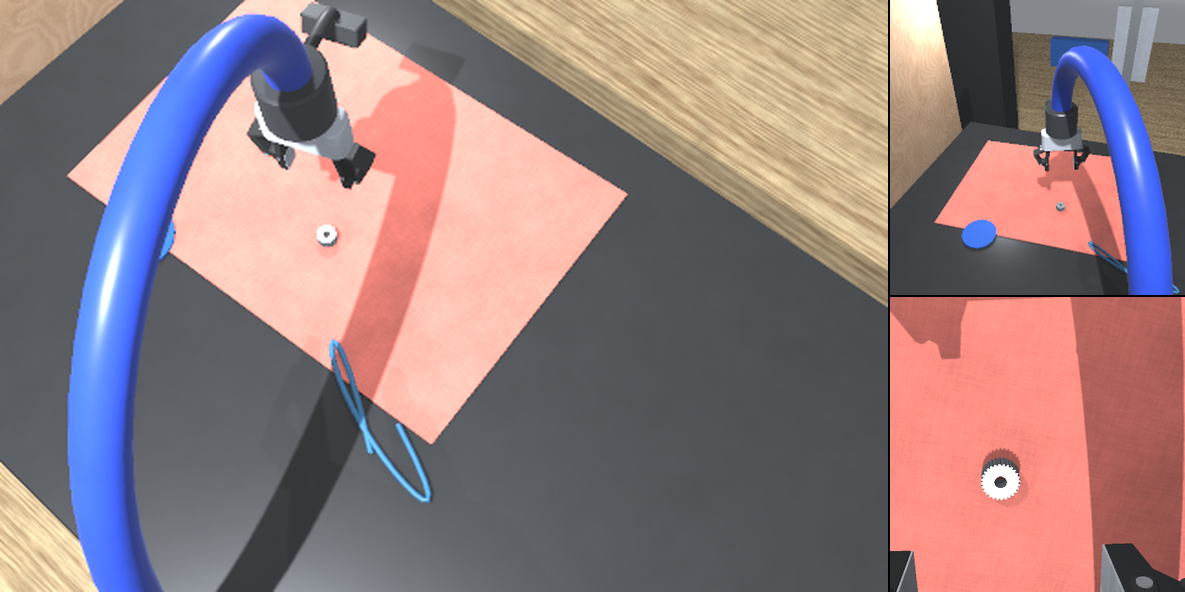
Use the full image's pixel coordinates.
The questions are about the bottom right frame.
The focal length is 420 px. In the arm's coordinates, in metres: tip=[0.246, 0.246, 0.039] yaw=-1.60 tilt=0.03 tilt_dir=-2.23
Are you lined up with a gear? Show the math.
Gear: pixel (1000, 485)
Spot straight below the gripper: (1000, 446)
Error right in the picture ~ -0.001 m
Error up in the picture ~ -0.023 m
Picture right, in the arm's axes = (cos(yaw), sin(yaw)) = (cos(-1.60), sin(-1.60)) = (-0.029, -1.000)
Picture up, in the arm's axes = (-sin(yaw), cos(yaw)) = (1.000, -0.029)
Move = error right * picture right + error up * picture up = -0.001 * (-0.029, -1.000) + (-0.023) * (1.000, -0.029) = (-0.023, 0.002) m
New position = tip + move = (0.246, 0.246) + (-0.023, 0.002) = (0.223, 0.248) m
Length of the move = sqrt((-0.023)**2 + 0.002**2) = 0.023 m
Lined up (within 0.02 m)? 0.023 >= 0.02, so no
